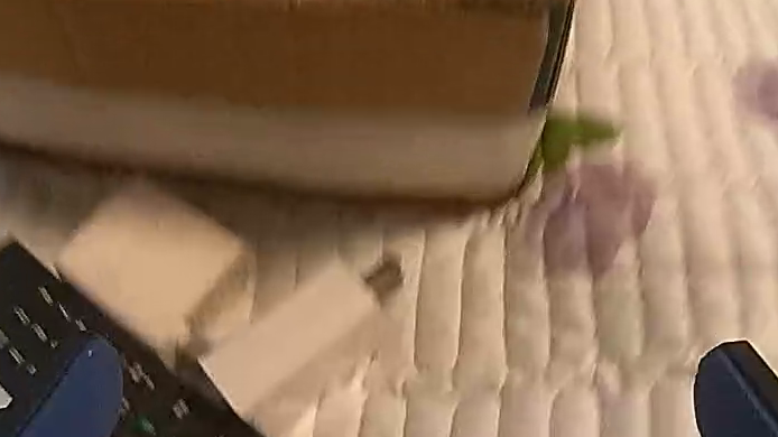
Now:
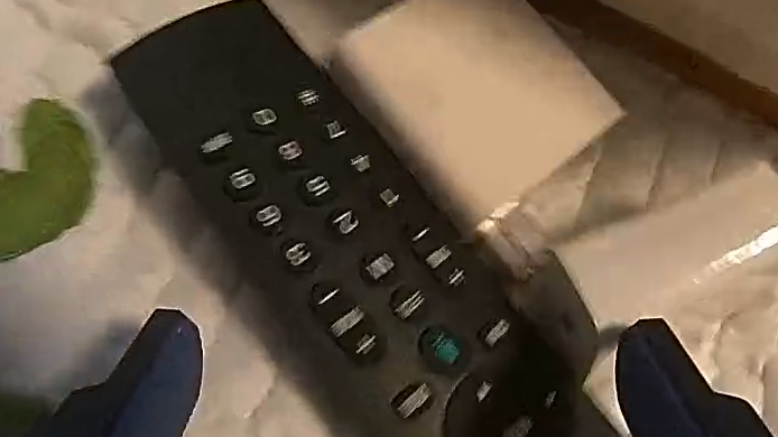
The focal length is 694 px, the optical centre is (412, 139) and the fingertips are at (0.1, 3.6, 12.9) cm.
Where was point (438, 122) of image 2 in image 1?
[120, 291]
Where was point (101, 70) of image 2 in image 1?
out of view
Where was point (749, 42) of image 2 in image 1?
[307, 167]
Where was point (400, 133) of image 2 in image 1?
[101, 303]
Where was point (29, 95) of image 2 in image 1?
out of view
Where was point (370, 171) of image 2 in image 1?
[88, 330]
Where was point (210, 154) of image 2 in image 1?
out of view
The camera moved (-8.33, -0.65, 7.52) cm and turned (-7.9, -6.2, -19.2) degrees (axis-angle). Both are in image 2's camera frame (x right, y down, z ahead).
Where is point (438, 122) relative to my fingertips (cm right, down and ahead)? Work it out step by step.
Match in image 1: (120, 291)
Lens distortion: too large to triangulate
Depth by eye ≈ 13.9 cm
Right of the camera = (x − centre x) × depth ÷ focal length = (438 − 412) × 13.9 ÷ 694 = 0.5 cm
Down from the camera = (y − centre y) × depth ÷ focal length = (122 − 139) × 13.9 ÷ 694 = -0.3 cm
From the fingertips = (right, down, depth) − fingertips = (0.5, -0.3, 13.9) − (0.1, 3.6, 12.9) = (0.4, -3.9, 1.0) cm
Between the fingers? no
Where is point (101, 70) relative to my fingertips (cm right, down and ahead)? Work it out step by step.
Match in image 1: out of view, so can't triangulate
Depth by eye ≈ 15.4 cm
Right of the camera ≈ -7.5 cm
Down from the camera ≈ -1.7 cm
From the fingertips = (right, down, depth) − fingertips = (-7.5, -1.7, 15.4) − (0.1, 3.6, 12.9) = (-7.6, -5.3, 2.5) cm
Between the fingers? no
